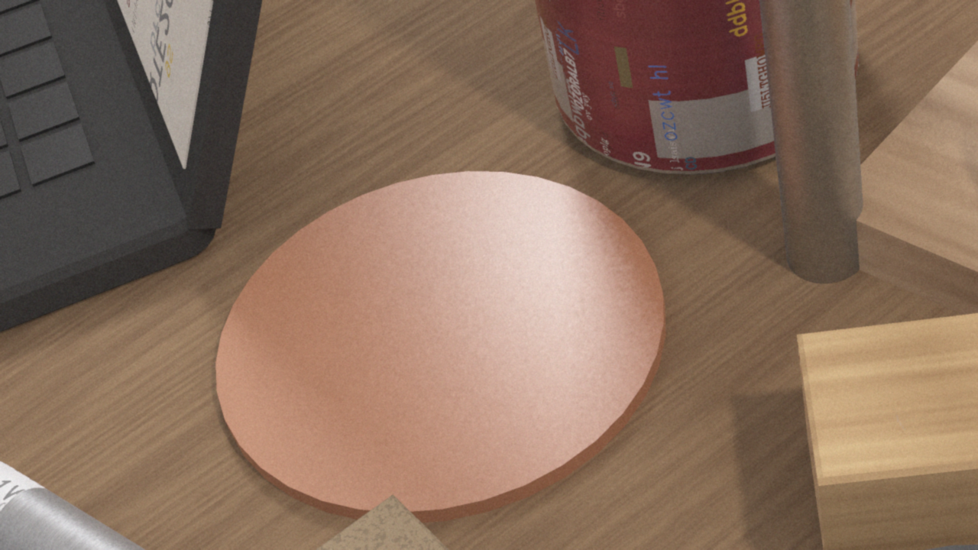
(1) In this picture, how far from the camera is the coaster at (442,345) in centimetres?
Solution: 43.0
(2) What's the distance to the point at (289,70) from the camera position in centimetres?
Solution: 51.4
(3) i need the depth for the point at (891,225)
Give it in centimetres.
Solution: 41.5
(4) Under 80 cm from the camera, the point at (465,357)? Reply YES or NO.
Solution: YES.
